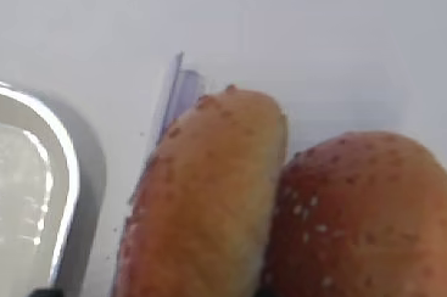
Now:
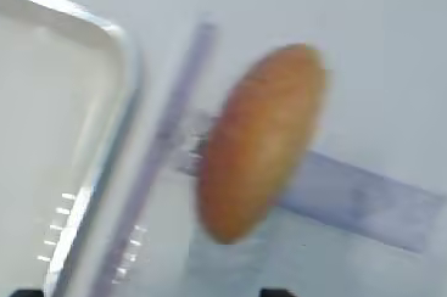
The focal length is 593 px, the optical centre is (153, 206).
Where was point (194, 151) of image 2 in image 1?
hidden
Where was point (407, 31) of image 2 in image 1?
out of view
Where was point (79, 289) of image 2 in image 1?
out of view
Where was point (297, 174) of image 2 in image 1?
hidden
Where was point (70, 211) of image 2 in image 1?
out of view
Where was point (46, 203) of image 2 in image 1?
out of view
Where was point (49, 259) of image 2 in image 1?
out of view
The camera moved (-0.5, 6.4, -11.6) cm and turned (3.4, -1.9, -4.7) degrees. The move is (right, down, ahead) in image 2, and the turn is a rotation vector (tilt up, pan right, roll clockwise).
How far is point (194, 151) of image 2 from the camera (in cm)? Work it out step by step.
Same point in image 1: hidden, so can't triangulate
Depth ~ 32.0 cm
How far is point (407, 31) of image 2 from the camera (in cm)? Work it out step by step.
Same point in image 1: out of view, so can't triangulate
Depth ~ 32.2 cm
